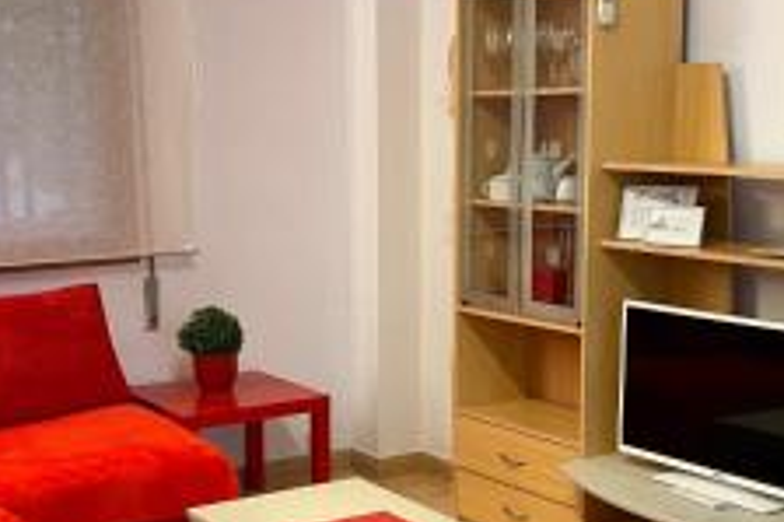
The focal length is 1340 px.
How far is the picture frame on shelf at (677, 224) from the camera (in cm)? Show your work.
Opposite edges: (645, 227), (704, 227)
Physical size: about 16.3 cm
Size in the image = 704 - 645 = 59 px
Depth = focal length * physical size / size in the image = 1340 * 16.3 / 59 = 370.2 cm
